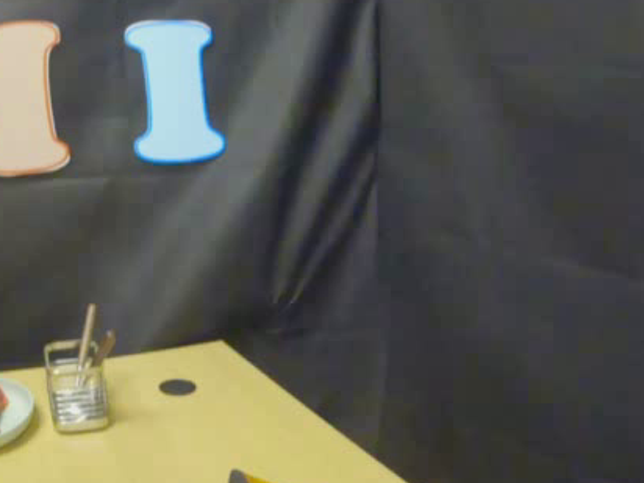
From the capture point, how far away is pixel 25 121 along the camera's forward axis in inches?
30.36

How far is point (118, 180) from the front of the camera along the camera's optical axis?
0.886 metres

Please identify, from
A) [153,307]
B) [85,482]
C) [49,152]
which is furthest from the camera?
[153,307]

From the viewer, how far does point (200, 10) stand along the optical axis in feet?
3.062

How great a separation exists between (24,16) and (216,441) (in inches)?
34.64

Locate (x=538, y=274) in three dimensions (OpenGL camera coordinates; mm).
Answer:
(411, -55, -892)

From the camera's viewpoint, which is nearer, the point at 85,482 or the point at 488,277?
the point at 85,482

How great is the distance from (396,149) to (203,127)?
423 mm

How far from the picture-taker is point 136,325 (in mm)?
915

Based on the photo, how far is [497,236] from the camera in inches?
37.67

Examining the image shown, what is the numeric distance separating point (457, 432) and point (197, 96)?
3.090 feet

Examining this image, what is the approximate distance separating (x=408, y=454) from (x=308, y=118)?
0.875 metres

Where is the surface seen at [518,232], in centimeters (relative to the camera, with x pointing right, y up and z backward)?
(37.9, 2.7, -92.4)

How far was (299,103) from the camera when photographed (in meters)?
1.029

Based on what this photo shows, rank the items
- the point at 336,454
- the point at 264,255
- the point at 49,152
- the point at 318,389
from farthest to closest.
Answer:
the point at 318,389
the point at 264,255
the point at 49,152
the point at 336,454

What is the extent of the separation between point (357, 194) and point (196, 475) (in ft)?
2.594

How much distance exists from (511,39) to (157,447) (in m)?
0.986

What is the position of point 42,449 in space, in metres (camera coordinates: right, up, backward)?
(-0.322, -0.296, -0.508)

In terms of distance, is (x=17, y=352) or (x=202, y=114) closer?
(x=17, y=352)

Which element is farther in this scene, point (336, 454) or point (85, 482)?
point (336, 454)

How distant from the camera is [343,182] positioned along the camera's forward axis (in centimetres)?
112.7

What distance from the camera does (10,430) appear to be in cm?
49.5

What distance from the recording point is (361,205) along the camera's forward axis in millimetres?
1167
